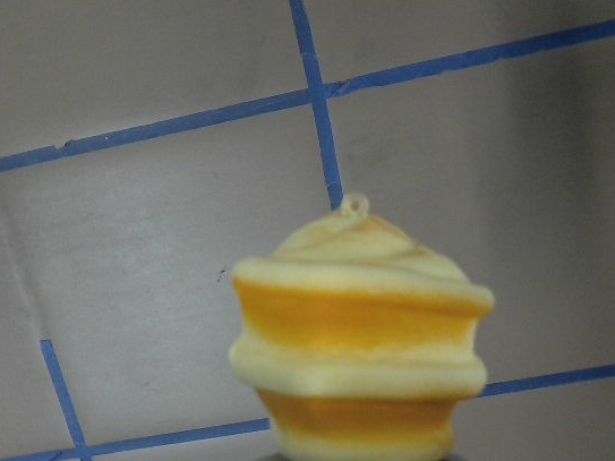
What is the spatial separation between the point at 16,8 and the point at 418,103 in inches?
10.95

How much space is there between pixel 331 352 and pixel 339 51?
0.945ft

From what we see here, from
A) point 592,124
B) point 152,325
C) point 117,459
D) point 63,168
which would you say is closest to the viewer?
point 592,124

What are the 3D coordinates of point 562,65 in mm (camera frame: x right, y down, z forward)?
(166, -108, 345)

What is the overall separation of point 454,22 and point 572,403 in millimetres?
292

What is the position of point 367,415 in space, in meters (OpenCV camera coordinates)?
(0.011, 0.035, 0.100)

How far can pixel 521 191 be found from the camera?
1.197 feet

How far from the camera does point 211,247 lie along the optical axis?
1.269ft

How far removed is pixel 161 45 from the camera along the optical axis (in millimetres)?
357

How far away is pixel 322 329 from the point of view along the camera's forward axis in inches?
4.05

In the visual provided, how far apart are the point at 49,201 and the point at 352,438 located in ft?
1.152

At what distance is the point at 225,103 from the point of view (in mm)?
364

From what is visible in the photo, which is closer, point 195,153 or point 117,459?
point 195,153

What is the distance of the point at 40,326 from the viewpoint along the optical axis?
0.409m

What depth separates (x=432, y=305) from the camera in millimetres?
108

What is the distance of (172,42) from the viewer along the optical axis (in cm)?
35.6

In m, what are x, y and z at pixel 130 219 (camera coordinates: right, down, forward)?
(-0.129, -0.008, 0.385)

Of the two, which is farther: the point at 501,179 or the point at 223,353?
the point at 223,353

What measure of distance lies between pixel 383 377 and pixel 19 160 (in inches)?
14.37

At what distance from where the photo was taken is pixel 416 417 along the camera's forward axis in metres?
0.102

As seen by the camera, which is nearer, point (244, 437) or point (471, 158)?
point (471, 158)

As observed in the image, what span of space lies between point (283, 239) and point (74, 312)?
17.4cm

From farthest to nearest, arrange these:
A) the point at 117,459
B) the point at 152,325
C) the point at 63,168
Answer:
1. the point at 117,459
2. the point at 152,325
3. the point at 63,168
